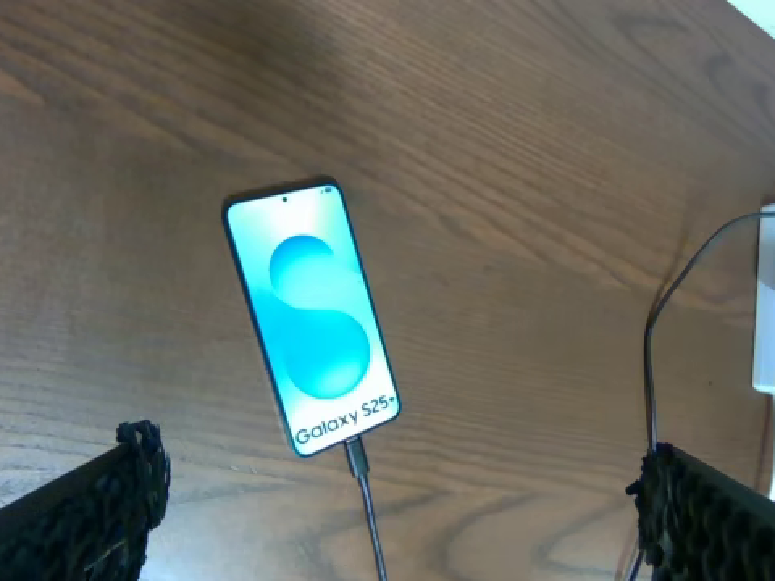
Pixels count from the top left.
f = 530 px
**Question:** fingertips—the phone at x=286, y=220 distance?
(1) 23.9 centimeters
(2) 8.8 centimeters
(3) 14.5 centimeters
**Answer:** 1

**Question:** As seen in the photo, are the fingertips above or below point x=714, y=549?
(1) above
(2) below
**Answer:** 1

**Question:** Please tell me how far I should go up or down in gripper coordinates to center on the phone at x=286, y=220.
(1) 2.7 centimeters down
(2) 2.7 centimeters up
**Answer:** 1

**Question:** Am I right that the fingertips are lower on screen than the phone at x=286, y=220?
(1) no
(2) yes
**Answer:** 2

